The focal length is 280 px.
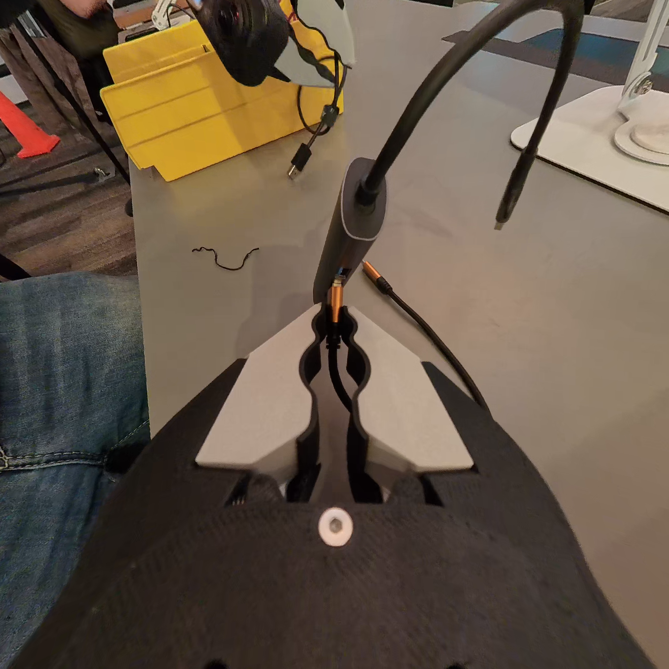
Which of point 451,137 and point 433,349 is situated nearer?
point 433,349

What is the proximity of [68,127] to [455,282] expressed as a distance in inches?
97.60

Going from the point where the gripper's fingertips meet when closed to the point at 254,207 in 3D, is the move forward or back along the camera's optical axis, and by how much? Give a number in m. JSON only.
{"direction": "forward", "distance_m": 0.160}

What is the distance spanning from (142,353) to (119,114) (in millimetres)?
258

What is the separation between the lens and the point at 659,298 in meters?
0.18

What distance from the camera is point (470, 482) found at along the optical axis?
0.06m

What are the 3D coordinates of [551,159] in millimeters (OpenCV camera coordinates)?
(209, -168, 270)

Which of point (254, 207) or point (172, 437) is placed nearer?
point (172, 437)

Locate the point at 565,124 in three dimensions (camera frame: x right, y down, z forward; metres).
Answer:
(0.243, -0.221, 0.296)

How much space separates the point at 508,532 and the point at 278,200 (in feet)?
1.09

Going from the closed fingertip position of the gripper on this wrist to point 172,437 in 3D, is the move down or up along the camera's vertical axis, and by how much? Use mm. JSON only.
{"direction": "down", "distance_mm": 40}

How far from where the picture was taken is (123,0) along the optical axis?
1.31 meters

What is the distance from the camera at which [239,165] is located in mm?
370

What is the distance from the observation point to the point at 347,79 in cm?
47.2

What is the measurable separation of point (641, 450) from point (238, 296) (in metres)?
0.27

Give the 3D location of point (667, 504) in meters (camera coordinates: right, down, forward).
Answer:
(0.152, 0.078, 0.129)

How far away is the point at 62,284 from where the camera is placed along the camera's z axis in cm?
32.5

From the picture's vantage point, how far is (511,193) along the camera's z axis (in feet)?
0.51

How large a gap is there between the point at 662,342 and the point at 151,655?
0.847ft

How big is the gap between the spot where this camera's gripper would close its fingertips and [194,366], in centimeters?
12.7

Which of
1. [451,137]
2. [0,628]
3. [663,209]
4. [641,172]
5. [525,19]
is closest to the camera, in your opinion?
[0,628]

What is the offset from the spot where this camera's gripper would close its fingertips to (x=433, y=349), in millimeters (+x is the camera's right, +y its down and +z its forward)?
(66, 25, 36)

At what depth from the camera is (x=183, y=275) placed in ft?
0.89

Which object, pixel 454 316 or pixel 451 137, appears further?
pixel 451 137

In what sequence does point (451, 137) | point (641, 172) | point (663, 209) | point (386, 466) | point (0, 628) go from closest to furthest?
point (386, 466) < point (0, 628) < point (663, 209) < point (641, 172) < point (451, 137)

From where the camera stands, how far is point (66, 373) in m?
0.27
